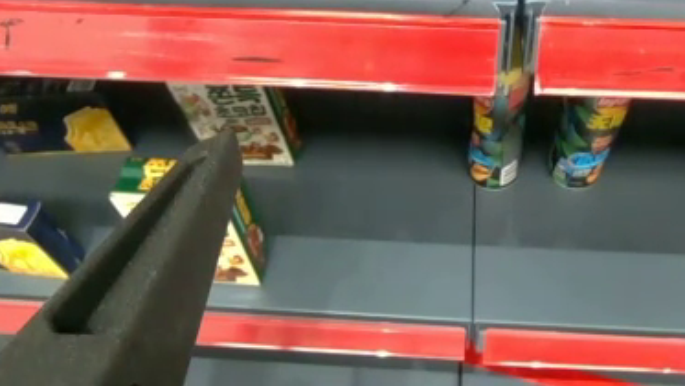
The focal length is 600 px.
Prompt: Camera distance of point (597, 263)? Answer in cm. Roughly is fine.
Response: ~61 cm

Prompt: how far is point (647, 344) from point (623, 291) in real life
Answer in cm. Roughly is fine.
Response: ~6 cm

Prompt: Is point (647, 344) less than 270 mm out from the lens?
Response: no

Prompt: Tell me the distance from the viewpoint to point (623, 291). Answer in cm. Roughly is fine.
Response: ~59 cm

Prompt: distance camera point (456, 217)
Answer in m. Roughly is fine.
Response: ~0.67 m

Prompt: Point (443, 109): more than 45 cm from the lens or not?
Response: yes

